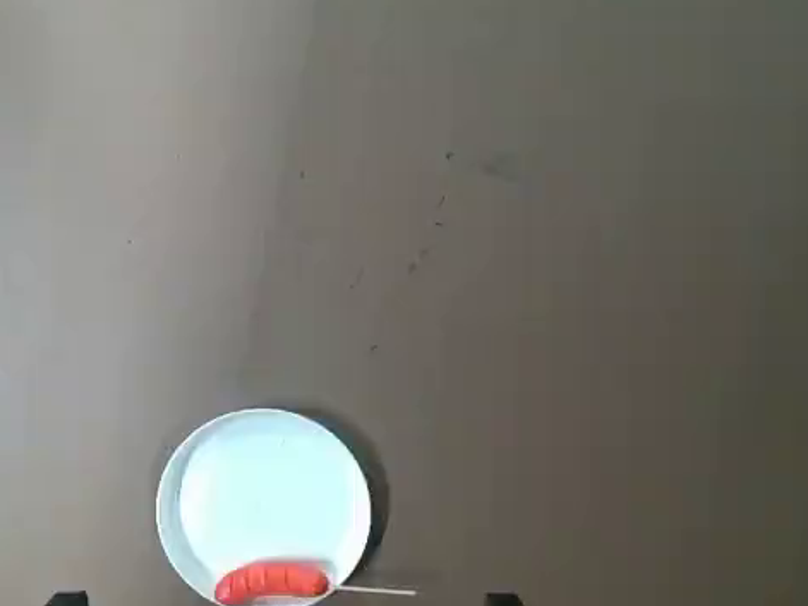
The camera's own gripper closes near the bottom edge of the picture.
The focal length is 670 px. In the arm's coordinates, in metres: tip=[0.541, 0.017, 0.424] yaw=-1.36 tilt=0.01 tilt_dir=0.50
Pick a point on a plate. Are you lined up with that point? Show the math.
Plate: pixel (263, 484)
Where the gripper would land: (321, 379)
Error right in the picture ≈ -0.052 m
Error up in the picture ≈ -0.092 m
Picture right, in the arm's axes = (cos(yaw), sin(yaw)) = (cos(-1.36), sin(-1.36)) = (0.209, -0.978)
Picture up, in the arm's axes = (-sin(yaw), cos(yaw)) = (0.978, 0.209)
Move = error right * picture right + error up * picture up = -0.052 * (0.209, -0.978) + (-0.092) * (0.978, 0.209) = (-0.101, 0.032) m
New position = tip + move = (0.541, 0.017) + (-0.101, 0.032) = (0.440, 0.049) m
Length of the move = sqrt((-0.101)^2 + 0.032^2) = 0.106 m
Lined up (within 0.02 m)? 0.106 >= 0.02, so no
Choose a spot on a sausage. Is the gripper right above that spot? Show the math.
Sausage: pixel (254, 579)
Where the gripper would land: (321, 379)
Error right in the picture ≈ -0.060 m
Error up in the picture ≈ -0.169 m
Picture right, in the arm's axes = (cos(yaw), sin(yaw)) = (cos(-1.36), sin(-1.36)) = (0.209, -0.978)
Picture up, in the arm's axes = (-sin(yaw), cos(yaw)) = (0.978, 0.209)
Move = error right * picture right + error up * picture up = -0.060 * (0.209, -0.978) + (-0.169) * (0.978, 0.209) = (-0.178, 0.023) m
New position = tip + move = (0.541, 0.017) + (-0.178, 0.023) = (0.363, 0.040) m
Length of the move = sqrt((-0.178)^2 + 0.023^2) = 0.179 m
Lined up (within 0.02 m)? 0.179 >= 0.02, so no
